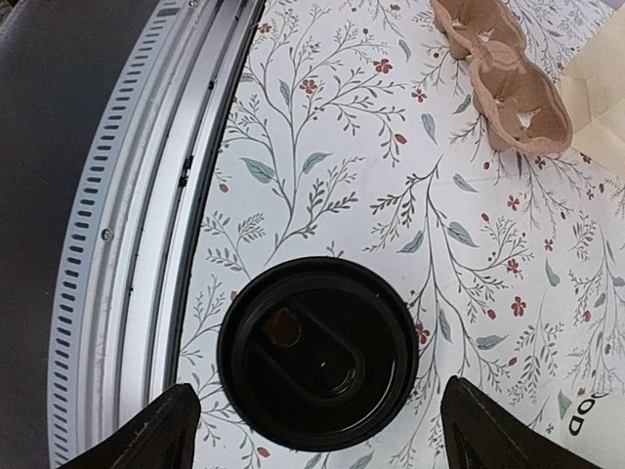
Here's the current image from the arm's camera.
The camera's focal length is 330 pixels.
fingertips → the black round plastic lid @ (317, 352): 3cm.
